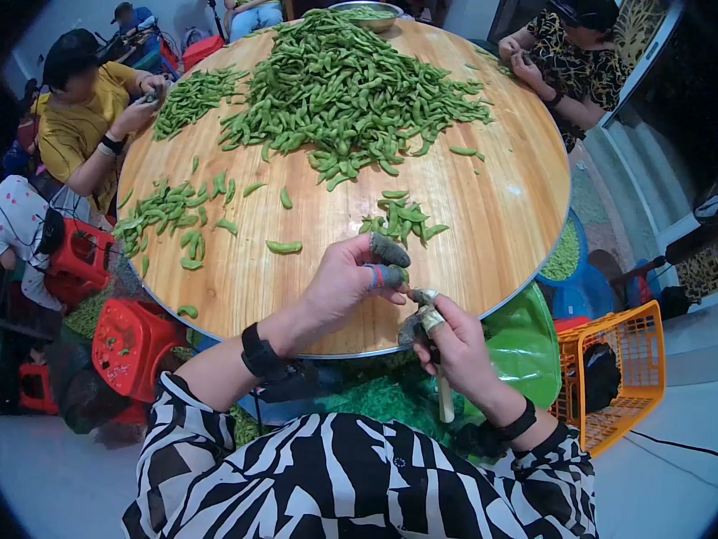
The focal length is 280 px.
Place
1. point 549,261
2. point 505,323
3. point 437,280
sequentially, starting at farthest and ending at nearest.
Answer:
point 549,261 → point 505,323 → point 437,280

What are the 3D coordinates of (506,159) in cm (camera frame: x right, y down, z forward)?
(29.2, -22.3, 46.3)

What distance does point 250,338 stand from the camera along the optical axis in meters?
0.26

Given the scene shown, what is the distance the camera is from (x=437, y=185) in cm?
43.8

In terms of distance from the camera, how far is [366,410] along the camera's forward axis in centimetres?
31.8

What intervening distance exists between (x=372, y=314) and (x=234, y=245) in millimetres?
240

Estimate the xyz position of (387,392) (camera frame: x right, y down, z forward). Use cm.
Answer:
(3.9, 17.1, 35.6)

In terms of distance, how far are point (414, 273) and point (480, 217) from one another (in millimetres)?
156

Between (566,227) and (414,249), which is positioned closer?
(414,249)

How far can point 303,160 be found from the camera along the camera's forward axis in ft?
1.49

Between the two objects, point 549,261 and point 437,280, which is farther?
point 549,261

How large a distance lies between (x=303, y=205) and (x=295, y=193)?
1.16 inches

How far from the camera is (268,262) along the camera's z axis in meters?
0.40

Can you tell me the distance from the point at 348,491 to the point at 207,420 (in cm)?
16.8

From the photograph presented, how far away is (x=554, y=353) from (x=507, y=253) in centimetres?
21.8

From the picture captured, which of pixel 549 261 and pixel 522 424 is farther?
pixel 549 261

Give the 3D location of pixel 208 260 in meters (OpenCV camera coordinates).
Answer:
(-0.241, -0.017, 0.395)

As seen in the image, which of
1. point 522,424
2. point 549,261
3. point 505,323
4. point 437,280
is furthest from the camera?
point 549,261

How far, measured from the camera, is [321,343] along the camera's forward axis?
1.183ft

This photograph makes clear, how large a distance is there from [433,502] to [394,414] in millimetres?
153

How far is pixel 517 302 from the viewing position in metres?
0.47

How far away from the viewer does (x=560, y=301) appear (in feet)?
3.40

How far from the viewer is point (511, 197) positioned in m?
0.43
